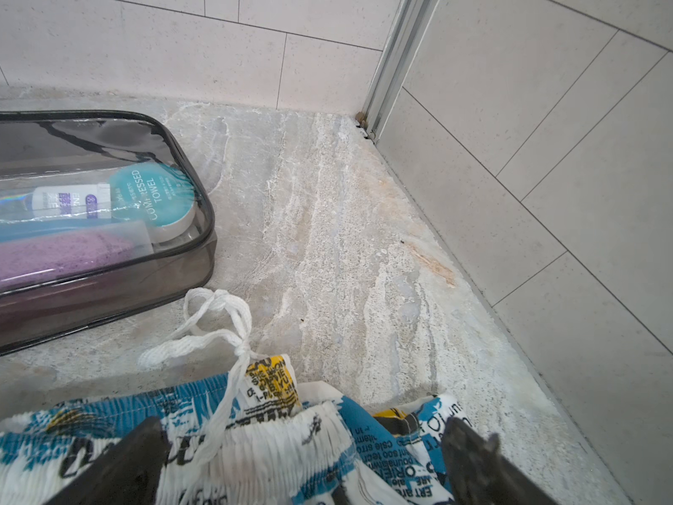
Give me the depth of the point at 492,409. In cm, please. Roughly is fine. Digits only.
21
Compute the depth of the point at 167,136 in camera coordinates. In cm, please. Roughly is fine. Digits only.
22
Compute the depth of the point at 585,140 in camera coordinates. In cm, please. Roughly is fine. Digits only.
27
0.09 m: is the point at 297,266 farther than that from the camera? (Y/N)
Y
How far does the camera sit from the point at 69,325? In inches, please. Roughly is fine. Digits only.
5
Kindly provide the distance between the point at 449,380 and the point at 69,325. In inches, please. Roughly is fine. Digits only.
10
